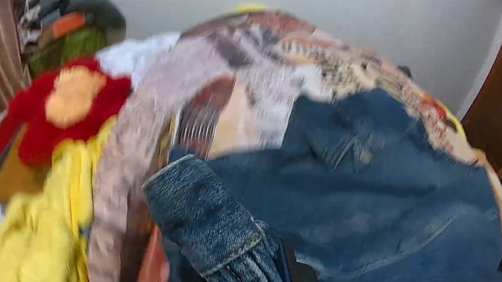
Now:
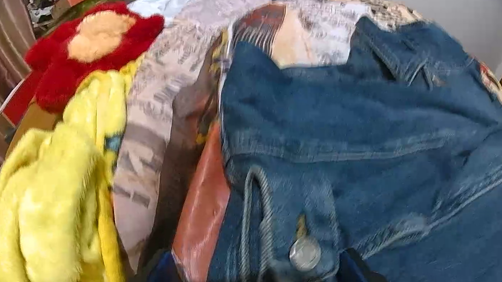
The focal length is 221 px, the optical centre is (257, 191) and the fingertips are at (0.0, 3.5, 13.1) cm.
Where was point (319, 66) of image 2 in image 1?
[255, 150]
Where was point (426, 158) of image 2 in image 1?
[332, 245]
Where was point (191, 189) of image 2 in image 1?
[143, 266]
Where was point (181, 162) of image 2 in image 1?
[136, 243]
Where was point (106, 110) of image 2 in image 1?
[77, 199]
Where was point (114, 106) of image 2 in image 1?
[83, 195]
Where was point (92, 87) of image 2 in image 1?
[66, 164]
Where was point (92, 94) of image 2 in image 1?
[66, 174]
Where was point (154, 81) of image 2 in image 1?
[114, 171]
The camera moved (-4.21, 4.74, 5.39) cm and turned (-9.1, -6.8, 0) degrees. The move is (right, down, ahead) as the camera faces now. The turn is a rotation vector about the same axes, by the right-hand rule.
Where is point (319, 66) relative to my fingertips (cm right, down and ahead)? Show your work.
In image 1: (255, 150)
Lens distortion: too large to triangulate
Estimated depth ≈ 21.4 cm
Right of the camera ≈ 7.0 cm
Down from the camera ≈ -14.2 cm
From the fingertips = (right, down, depth) - fingertips = (7.0, -14.2, 21.4) - (0.0, 3.5, 13.1) = (7.0, -17.7, 8.3) cm
Between the fingers? no
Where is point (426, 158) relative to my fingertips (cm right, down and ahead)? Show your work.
In image 1: (332, 245)
Lens distortion: too large to triangulate
Estimated depth ≈ 13.6 cm
Right of the camera ≈ 13.5 cm
Down from the camera ≈ -2.6 cm
From the fingertips = (right, down, depth) - fingertips = (13.5, -2.6, 13.6) - (0.0, 3.5, 13.1) = (13.5, -6.1, 0.5) cm
Between the fingers? no
